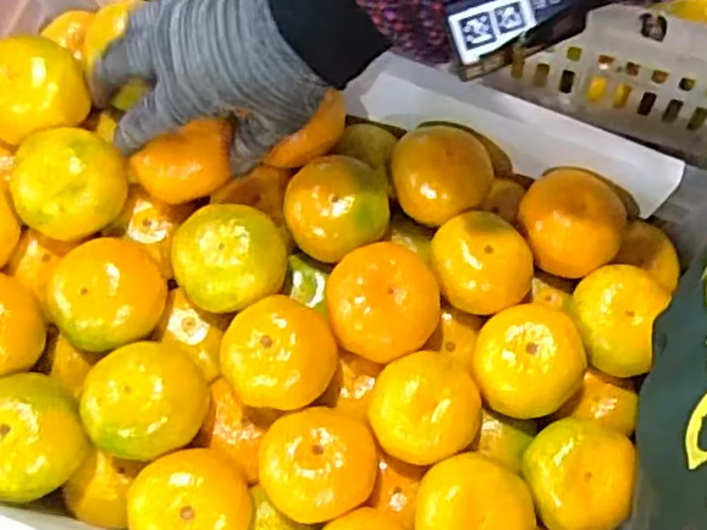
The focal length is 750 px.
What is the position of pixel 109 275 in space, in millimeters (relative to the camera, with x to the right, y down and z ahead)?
(-142, 7, 455)

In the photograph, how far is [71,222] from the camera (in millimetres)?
471

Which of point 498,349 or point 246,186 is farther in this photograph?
point 246,186

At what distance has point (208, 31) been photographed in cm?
41.2

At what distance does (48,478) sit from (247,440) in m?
0.110

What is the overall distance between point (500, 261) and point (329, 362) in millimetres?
120

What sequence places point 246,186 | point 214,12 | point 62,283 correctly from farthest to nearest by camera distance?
point 246,186, point 62,283, point 214,12

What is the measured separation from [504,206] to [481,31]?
0.179 metres

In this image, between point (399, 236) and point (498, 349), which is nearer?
point (498, 349)

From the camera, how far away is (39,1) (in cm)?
54.9

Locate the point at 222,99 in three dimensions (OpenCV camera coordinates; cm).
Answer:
(-6.9, -8.8, 41.7)

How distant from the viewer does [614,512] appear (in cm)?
41.4

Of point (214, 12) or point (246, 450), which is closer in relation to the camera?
point (214, 12)

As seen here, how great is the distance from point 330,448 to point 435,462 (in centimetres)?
6.1

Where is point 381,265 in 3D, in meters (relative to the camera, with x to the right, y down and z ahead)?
(0.017, 0.001, 0.452)

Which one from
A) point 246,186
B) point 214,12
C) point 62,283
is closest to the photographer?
point 214,12

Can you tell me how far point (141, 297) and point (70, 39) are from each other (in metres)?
0.210

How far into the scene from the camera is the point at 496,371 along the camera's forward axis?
1.449 ft

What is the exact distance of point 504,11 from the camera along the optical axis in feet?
1.178

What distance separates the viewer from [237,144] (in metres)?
0.459

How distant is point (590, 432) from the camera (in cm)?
43.0

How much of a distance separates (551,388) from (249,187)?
0.233m

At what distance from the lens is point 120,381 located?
0.430 m
